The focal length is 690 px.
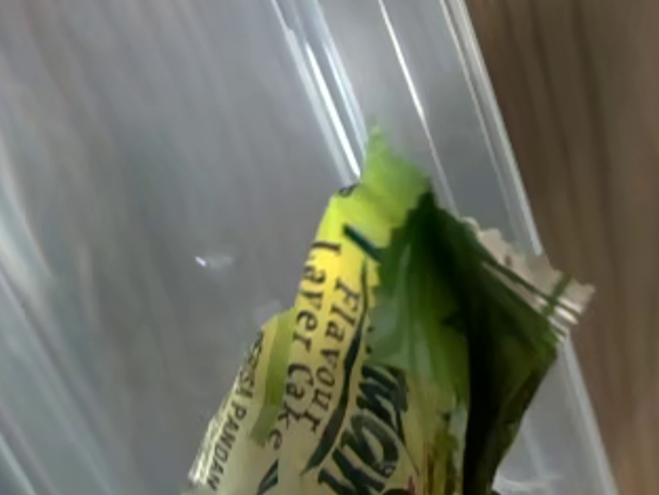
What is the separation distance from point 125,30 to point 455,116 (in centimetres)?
11.7

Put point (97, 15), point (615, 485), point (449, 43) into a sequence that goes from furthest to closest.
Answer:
1. point (615, 485)
2. point (449, 43)
3. point (97, 15)

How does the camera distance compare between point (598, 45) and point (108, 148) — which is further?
point (598, 45)

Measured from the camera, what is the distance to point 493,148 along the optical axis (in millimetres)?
270

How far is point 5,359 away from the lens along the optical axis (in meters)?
0.231

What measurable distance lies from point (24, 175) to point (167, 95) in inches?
1.96

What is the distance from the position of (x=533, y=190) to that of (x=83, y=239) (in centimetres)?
16.9

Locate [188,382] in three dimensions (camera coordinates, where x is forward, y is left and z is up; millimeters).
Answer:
(244, 48, -47)

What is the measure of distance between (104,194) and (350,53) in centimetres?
9.6

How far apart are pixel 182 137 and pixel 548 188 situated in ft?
0.478

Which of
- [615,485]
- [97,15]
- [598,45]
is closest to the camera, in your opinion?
[97,15]

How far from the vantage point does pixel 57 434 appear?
23.7 centimetres

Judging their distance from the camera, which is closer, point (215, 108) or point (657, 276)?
point (215, 108)

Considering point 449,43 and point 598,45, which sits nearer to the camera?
point 449,43

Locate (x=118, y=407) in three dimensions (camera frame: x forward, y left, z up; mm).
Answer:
(240, 70, -54)

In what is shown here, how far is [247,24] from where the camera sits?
0.781ft

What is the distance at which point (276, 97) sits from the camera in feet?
0.795

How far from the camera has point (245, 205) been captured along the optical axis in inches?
9.57

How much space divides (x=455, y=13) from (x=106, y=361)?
0.579ft

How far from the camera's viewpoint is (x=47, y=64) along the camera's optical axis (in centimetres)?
22.5

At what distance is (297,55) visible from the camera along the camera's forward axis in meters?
0.243

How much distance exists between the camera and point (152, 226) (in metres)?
0.237

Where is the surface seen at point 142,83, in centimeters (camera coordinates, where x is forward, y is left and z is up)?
(23.2, 5.8, 5.2)
